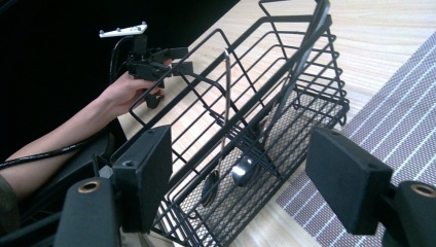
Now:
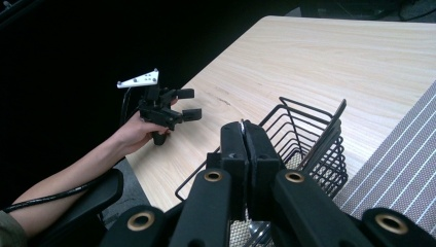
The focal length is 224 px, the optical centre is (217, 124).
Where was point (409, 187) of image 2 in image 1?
[430, 114]
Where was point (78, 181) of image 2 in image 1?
[67, 141]
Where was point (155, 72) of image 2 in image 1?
[143, 25]
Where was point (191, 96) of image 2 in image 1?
[186, 55]
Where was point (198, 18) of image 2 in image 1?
out of view
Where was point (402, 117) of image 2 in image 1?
[424, 41]
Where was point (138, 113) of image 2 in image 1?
[127, 71]
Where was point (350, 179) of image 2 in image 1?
[354, 114]
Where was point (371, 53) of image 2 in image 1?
out of view
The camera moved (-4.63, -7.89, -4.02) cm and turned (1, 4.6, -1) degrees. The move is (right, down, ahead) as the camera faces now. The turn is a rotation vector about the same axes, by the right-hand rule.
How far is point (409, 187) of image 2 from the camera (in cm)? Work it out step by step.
Same point in image 1: (430, 114)
Lens distortion: small
Without the rotation = (430, 114) rotated by (-1, -4.6, 1) degrees = (398, 122)
Disparity in y = 122 - 187 = -65 px
Pixels from centre = 122 - 124 = -2 px
Depth = (focal length × move down - pixels from centre × move ahead) / disparity = (224 × (-7.89) - (-2) × (-4.02)) / (-65) = (-1767.36 - 8.04) / (-65) = -1775.4 / (-65) = 27.3 cm
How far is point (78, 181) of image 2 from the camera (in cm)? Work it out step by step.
Same point in image 1: (67, 141)
Lens distortion: small
Without the rotation = (67, 141) rotated by (-1, -4.6, 1) degrees = (39, 143)
Disparity in x = 39 - 78 = -39 px
Pixels from centre = 39 - 217 = -178 px
Depth = (focal length × move right - pixels from centre × move ahead) / disparity = (224 × (-4.63) - (-178) × (-4.02)) / (-39) = (-1037.12 - 715.56) / (-39) = -1752.68 / (-39) = 44.9 cm
